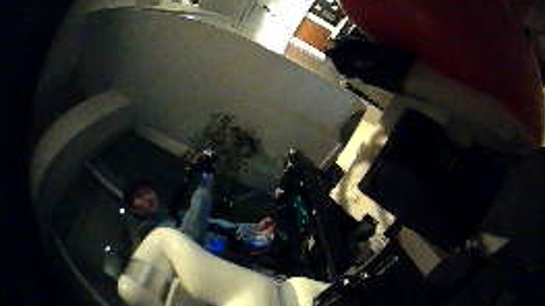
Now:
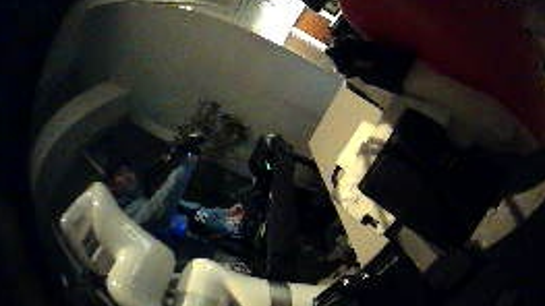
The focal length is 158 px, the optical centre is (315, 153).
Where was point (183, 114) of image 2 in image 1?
[192, 127]
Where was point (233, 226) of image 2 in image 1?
[265, 240]
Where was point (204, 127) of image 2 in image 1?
[217, 141]
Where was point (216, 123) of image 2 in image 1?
[228, 136]
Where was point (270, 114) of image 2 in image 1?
[280, 127]
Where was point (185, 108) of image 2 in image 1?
[194, 121]
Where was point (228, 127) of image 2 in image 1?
[240, 140]
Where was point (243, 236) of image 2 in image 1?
[277, 250]
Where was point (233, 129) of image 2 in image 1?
[244, 142]
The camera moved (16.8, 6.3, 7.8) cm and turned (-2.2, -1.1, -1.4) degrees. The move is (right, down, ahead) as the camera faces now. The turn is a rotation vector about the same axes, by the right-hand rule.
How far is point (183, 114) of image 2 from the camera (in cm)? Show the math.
In image 1: (192, 127)
Lens distortion: too large to triangulate
Depth by eye ~ 170.3 cm
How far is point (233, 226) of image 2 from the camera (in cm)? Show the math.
In image 1: (265, 240)
Lens distortion: too large to triangulate
Depth by eye ~ 77.2 cm
